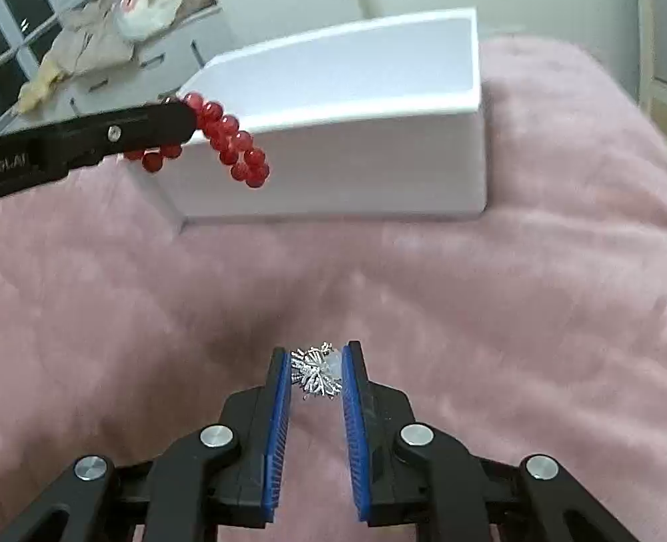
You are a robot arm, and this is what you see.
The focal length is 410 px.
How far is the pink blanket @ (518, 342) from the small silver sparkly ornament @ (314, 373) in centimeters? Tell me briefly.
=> Estimated: 12.0 cm.
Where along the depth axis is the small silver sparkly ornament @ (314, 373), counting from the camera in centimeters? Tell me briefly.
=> About 14.7 cm from the camera.
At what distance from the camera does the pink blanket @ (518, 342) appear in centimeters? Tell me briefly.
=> Estimated at 20.3 cm.
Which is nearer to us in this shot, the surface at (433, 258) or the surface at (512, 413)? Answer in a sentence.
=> It's the surface at (512, 413).
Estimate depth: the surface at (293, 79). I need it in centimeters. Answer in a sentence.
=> That's 40.0 cm.
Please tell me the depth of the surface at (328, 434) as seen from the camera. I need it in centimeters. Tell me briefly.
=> Estimated at 21.8 cm.
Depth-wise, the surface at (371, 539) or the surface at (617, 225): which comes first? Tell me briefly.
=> The surface at (371, 539), I think.
